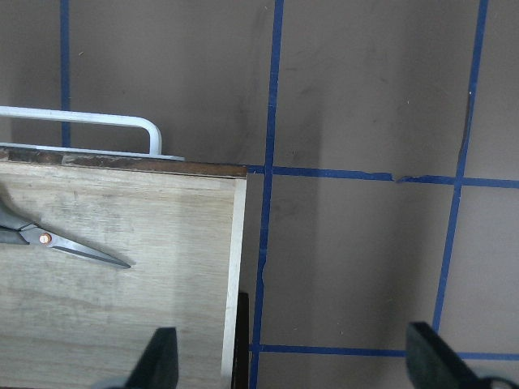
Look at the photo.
Q1. Tool tip moves 23 centimetres along its heading. Still short of the white bar handle located at (6, 111) afterwards?
A1. no

Q2. how much the gripper must go left-right, up-down and front-back for touching the scissors located at (19, 230)? Reply in plain English.
A2. Should be 23.5 centimetres to the left, 0.7 centimetres up and 18.2 centimetres forward.

Q3. Compute the x-y correction (end-effector frame, no approach) needed to point the gripper at the white bar handle located at (6, 111). Reply in plain English.
A3. 22.1 centimetres to the left and 11.1 centimetres up, roughly.

